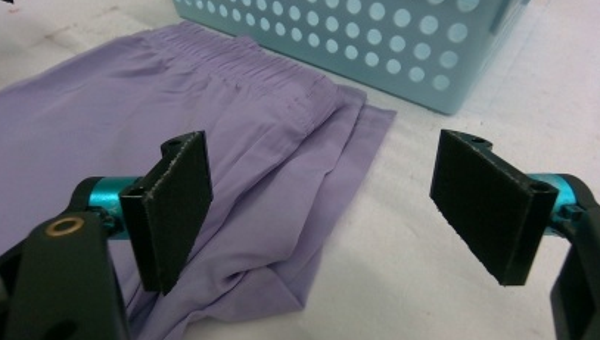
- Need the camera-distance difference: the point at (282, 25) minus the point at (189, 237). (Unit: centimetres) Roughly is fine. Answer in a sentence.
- In this image, the point at (282, 25) is behind the point at (189, 237) by roughly 14 cm.
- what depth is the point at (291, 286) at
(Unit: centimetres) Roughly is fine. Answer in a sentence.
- The distance from the camera to the point at (291, 286) comes out to 13 cm.
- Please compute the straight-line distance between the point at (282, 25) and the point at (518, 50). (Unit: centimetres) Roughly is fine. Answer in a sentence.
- The vector from the point at (282, 25) to the point at (518, 50) has a length of 18 cm.
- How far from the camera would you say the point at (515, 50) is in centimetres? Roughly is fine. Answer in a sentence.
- The distance from the camera to the point at (515, 50) comes out to 24 cm.
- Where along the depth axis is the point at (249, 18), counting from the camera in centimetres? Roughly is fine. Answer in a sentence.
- Seen from the camera, the point at (249, 18) lies at a depth of 25 cm.
